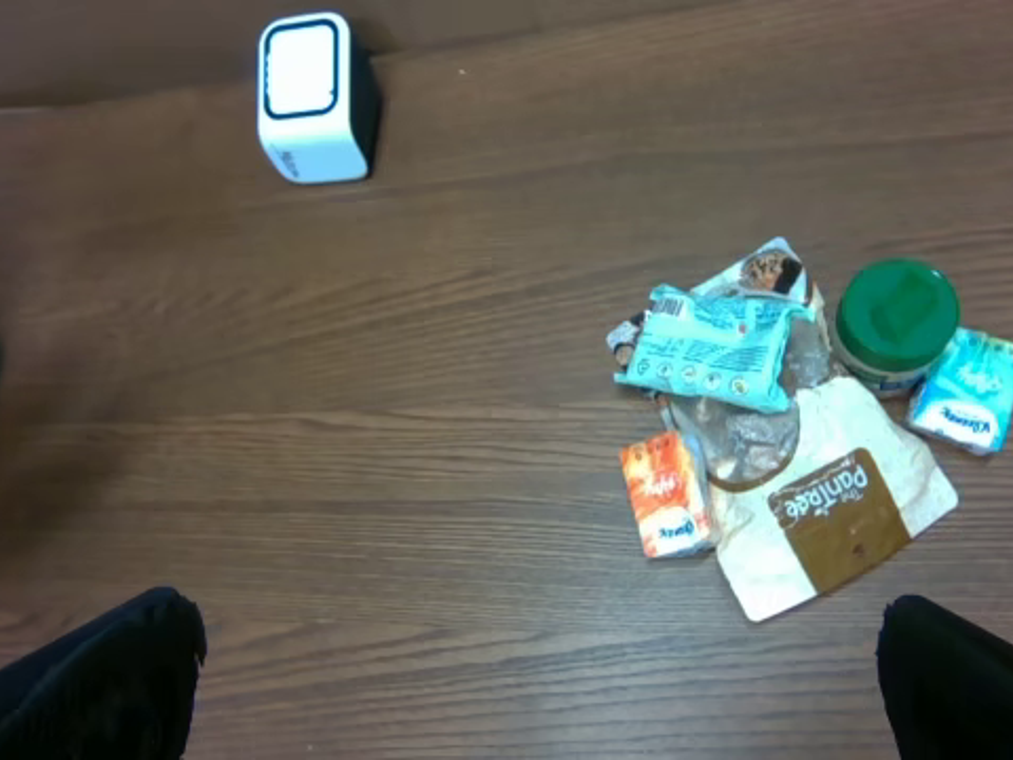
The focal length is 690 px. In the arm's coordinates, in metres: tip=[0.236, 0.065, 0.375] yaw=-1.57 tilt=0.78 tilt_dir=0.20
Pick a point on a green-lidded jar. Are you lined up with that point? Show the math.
Green-lidded jar: at (900, 313)
Where the gripper would land, going straight down: (669, 617)
Offset right in the image ≈ 0.145 m
Offset up in the image ≈ 0.168 m
Image right, in the arm's axes = (cos(yaw), sin(yaw)) = (cos(-1.57), sin(-1.57)) = (0.001, -1.000)
Image up, in the arm's axes = (-sin(yaw), cos(yaw)) = (1.000, 0.001)
Move = offset right × image right + offset up × image up = 0.145 × (0.001, -1.000) + 0.168 × (1.000, 0.001) = (0.168, -0.145) m
New position = tip + move = (0.236, 0.065) + (0.168, -0.145) = (0.404, -0.080) m
Distance to move = √(0.168² + (-0.145)²) = 0.222 m
Lined up (within 0.02 m)? 0.222 ≥ 0.02, so no
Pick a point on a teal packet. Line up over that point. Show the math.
Teal packet: at (712, 345)
Where the gripper would land, going straight down: (669, 617)
Offset right in the image ≈ 0.038 m
Offset up in the image ≈ 0.170 m
Image right, in the arm's axes = (cos(yaw), sin(yaw)) = (cos(-1.57), sin(-1.57)) = (0.001, -1.000)
Image up, in the arm's axes = (-sin(yaw), cos(yaw)) = (1.000, 0.001)
Move = offset right × image right + offset up × image up = 0.038 × (0.001, -1.000) + 0.170 × (1.000, 0.001) = (0.170, -0.038) m
New position = tip + move = (0.236, 0.065) + (0.170, -0.038) = (0.406, 0.027) m
Distance to move = √(0.170² + (-0.038)²) = 0.174 m
Lined up before moving (within 0.02 m)? 0.174 ≥ 0.02, so no
